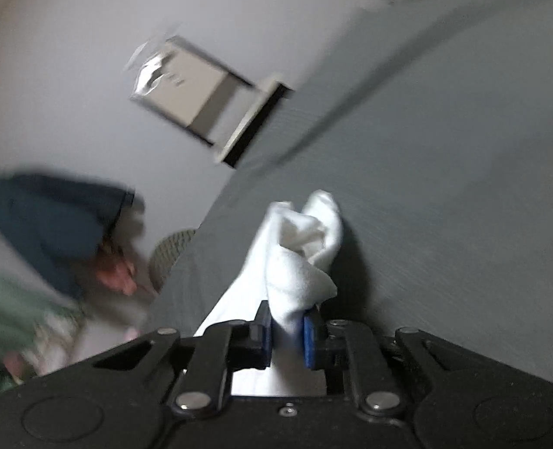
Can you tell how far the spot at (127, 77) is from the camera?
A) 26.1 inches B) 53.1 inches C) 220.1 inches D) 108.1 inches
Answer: B
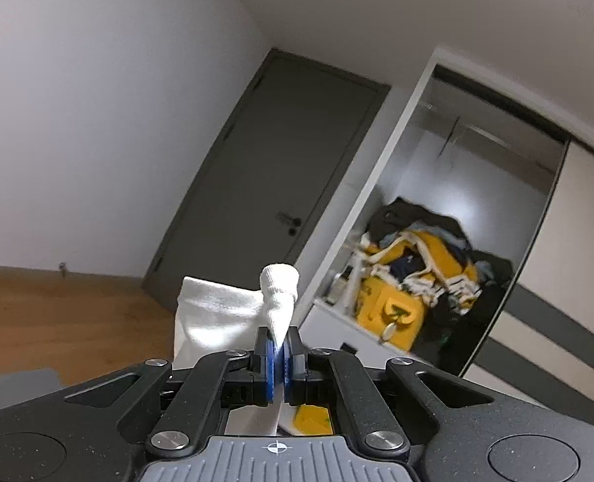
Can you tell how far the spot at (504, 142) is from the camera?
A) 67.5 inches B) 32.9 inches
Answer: A
